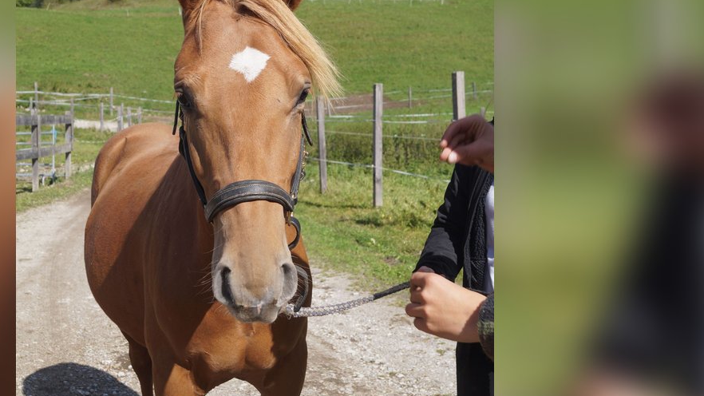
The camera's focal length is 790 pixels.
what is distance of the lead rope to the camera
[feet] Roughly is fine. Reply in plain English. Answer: 5 feet or so.
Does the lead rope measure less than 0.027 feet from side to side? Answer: Nope.
